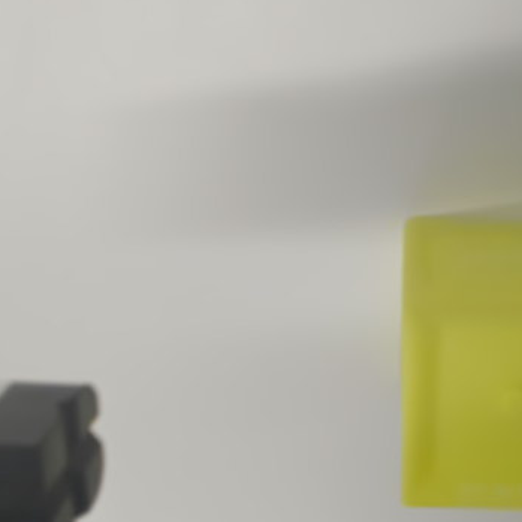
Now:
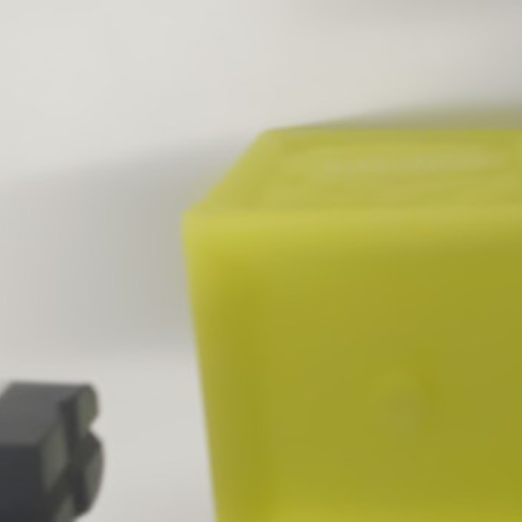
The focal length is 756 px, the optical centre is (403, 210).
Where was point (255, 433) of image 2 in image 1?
[436, 419]
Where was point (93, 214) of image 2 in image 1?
[289, 269]
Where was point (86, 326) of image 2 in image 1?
[275, 343]
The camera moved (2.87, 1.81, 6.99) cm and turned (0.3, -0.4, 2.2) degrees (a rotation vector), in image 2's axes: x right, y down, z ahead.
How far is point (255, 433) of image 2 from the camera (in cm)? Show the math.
Match in image 1: (436, 419)
Lens distortion: small
Corrected for the turn = (436, 419) rotated by (-0.3, 0.4, -2.2) degrees = (449, 422)
Disparity in x = 449 - 255 = 194 px
Pixels from centre = 449 - 403 = 46 px
Depth = (focal length * move right - pixels from centre * move ahead) / disparity = (756 * 2.87 - 46 * 6.99) / 194 = (2169.72 - 321.54) / 194 = 1848.18 / 194 = 9.5 cm
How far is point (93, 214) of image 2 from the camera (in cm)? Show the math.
Match in image 1: (289, 269)
Lens distortion: small
Corrected for the turn = (289, 269) rotated by (-0.3, 0.4, -2.2) degrees = (297, 277)
Disparity in x = 297 - 93 = 204 px
Pixels from centre = 297 - 403 = -106 px
Depth = (focal length * move right - pixels from centre * move ahead) / disparity = (756 * 2.87 - (-106) * 6.99) / 204 = (2169.72 - (-740.94)) / 204 = 2910.66 / 204 = 14.3 cm
